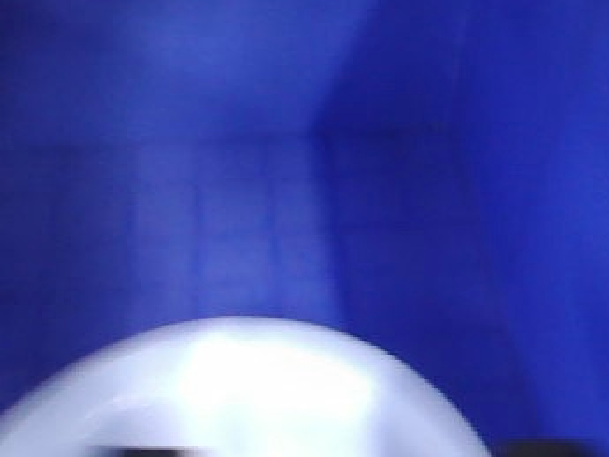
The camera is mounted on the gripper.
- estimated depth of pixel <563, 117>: 29.2 cm.
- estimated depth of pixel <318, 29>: 39.7 cm.
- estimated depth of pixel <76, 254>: 38.7 cm.
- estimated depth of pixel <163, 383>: 32.7 cm.
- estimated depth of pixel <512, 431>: 33.0 cm.
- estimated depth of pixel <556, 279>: 30.5 cm.
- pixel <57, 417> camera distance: 31.3 cm.
